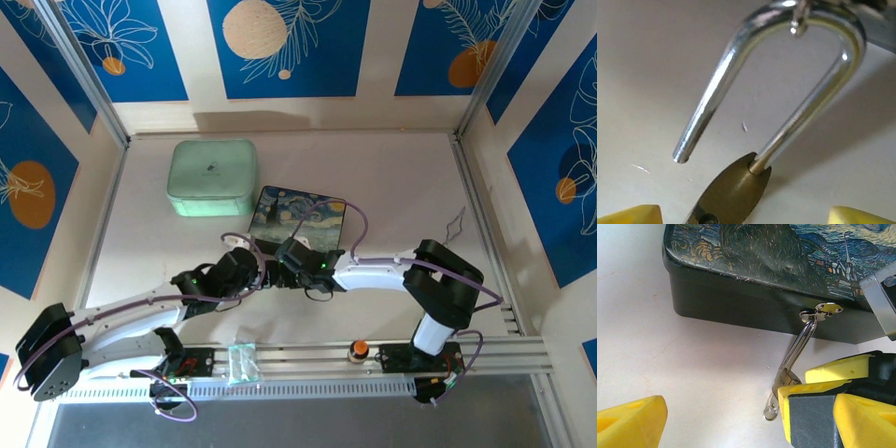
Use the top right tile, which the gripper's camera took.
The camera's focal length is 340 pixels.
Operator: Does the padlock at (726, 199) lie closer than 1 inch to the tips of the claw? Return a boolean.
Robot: True
